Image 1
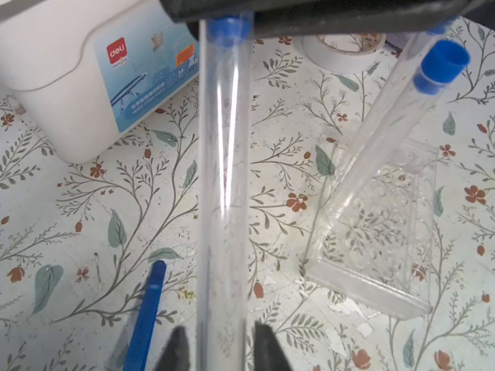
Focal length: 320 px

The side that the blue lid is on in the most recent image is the right.
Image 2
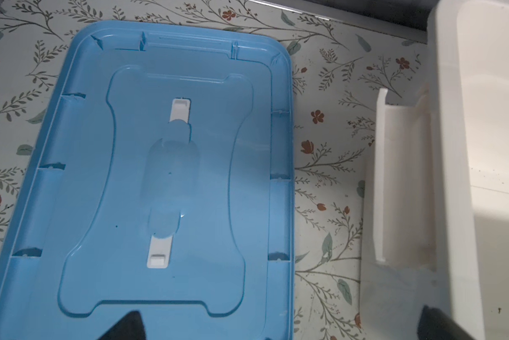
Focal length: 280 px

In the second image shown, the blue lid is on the left.
